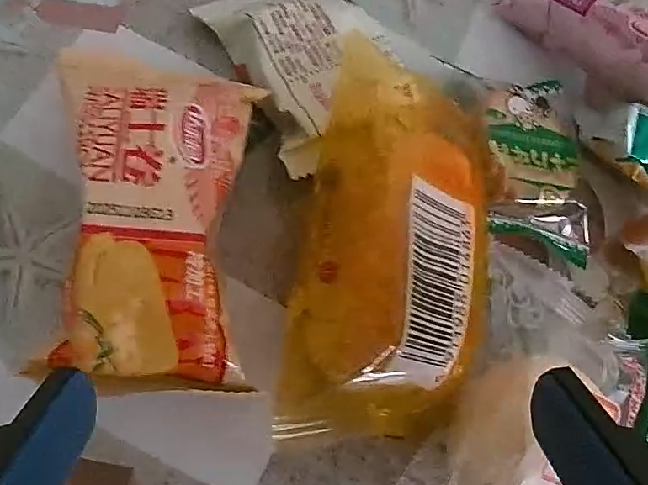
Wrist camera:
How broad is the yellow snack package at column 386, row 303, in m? 0.046 m
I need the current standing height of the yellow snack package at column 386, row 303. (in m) I'd say 0.047 m.
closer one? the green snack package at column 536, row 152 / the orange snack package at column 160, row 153 The orange snack package is in front.
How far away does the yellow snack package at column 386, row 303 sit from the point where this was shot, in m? 0.111 m or so.
